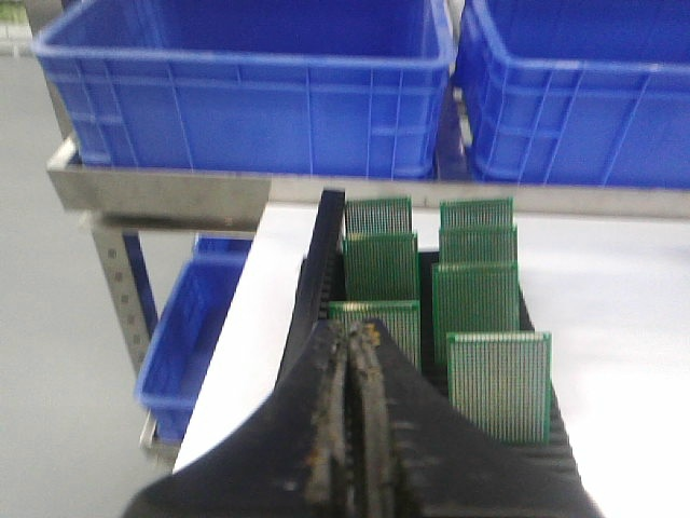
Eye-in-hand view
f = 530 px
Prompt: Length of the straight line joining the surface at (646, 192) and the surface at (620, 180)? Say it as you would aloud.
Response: three centimetres

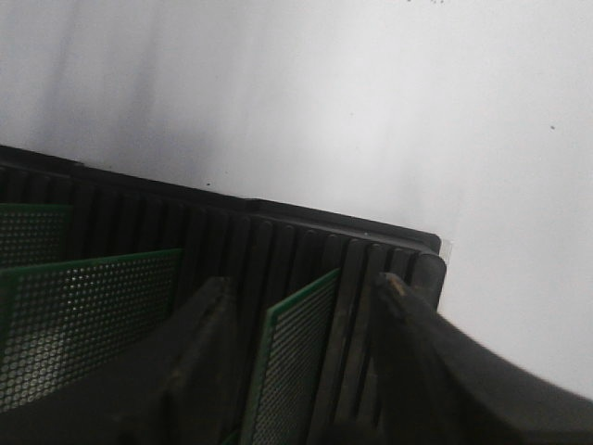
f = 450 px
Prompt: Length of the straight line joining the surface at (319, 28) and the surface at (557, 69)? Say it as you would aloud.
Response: twelve centimetres

